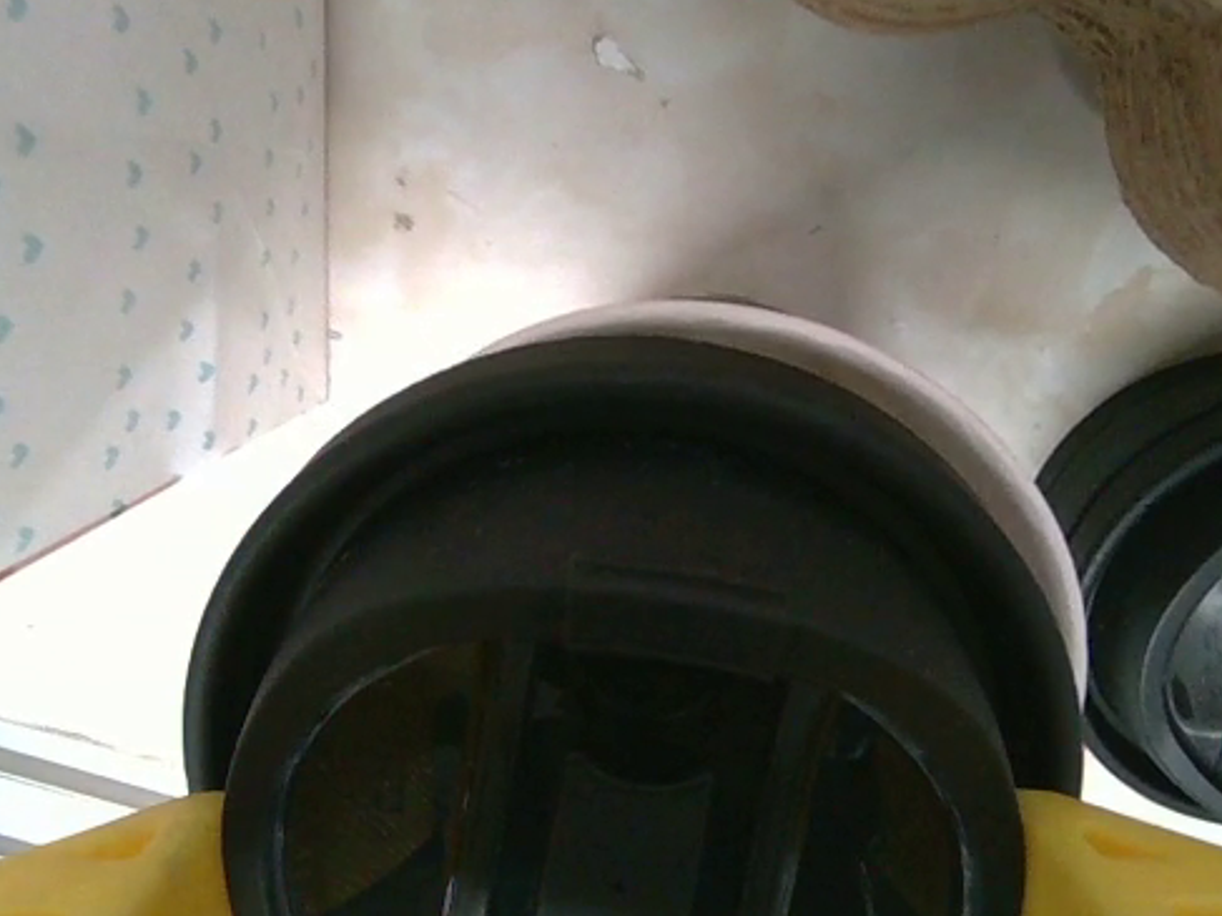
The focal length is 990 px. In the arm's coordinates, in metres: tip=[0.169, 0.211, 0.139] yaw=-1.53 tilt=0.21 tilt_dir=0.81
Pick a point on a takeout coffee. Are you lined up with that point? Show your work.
Takeout coffee: pixel (613, 741)
Where the gripper would land: (619, 848)
Error right in the image ≈ 0.001 m
Error up in the image ≈ 0.017 m
Image right, in the arm's axes = (cos(yaw), sin(yaw)) = (cos(-1.53), sin(-1.53)) = (0.041, -0.999)
Image up, in the arm's axes = (-sin(yaw), cos(yaw)) = (0.999, 0.041)
Move = error right × image right + error up × image up = 0.001 × (0.041, -0.999) + 0.017 × (0.999, 0.041) = (0.017, 0.000) m
Goal = tip + move = (0.169, 0.211) + (0.017, 0.000) = (0.186, 0.211) m
Length of the move = √(0.017² + 0.000²) = 0.017 m
Lined up (within 0.02 m)? 0.017 < 0.02, so yes
